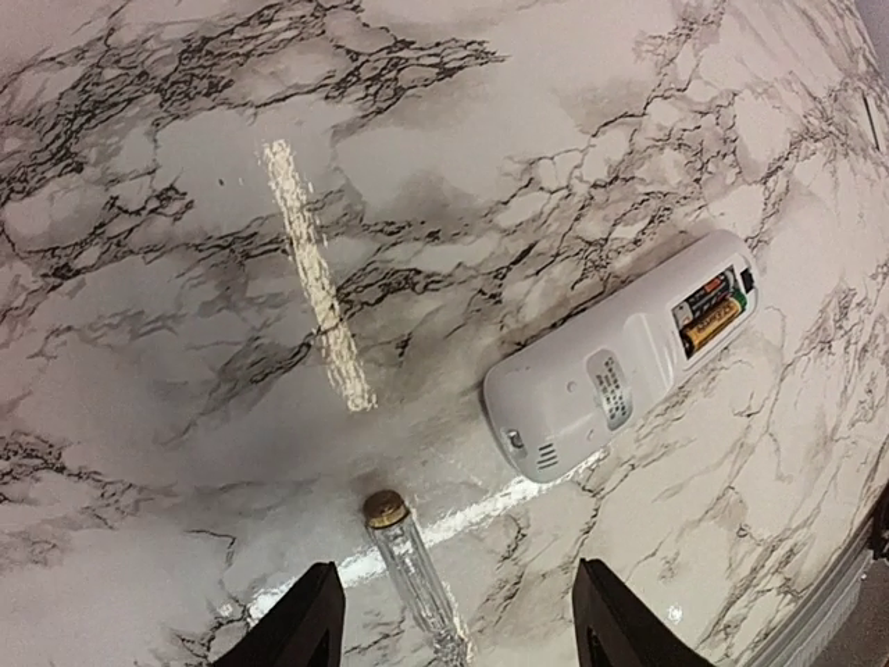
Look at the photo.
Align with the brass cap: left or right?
left

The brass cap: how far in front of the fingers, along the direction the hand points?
4.0 cm

